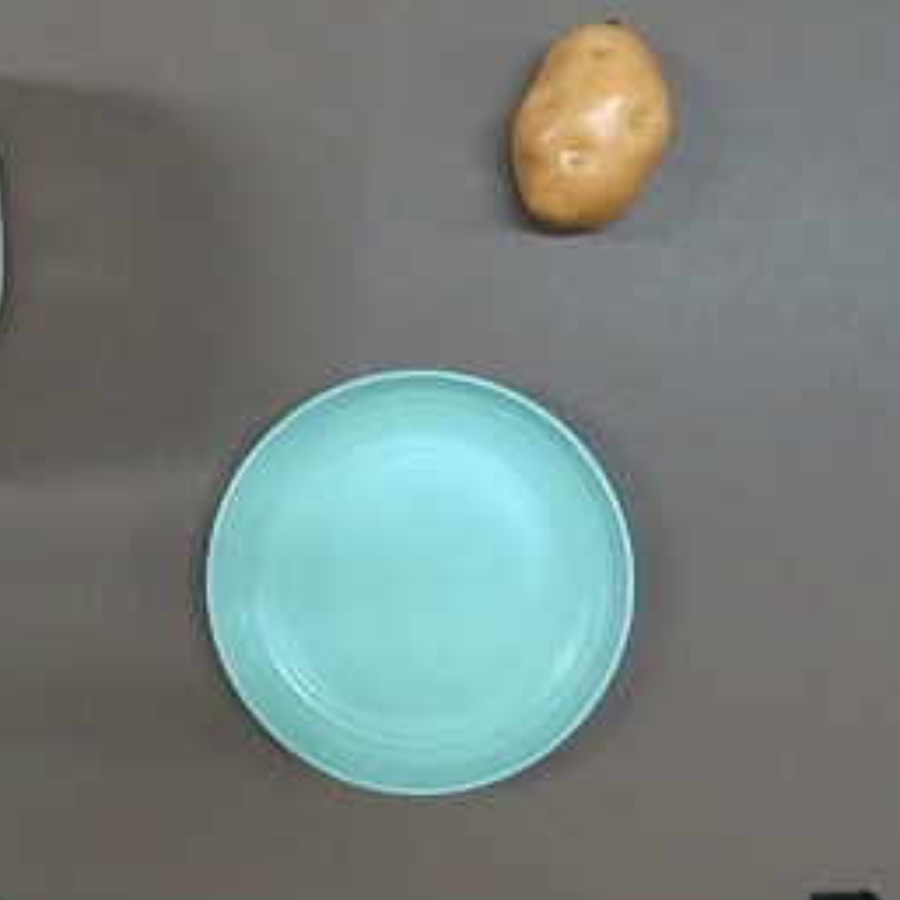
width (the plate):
201 mm
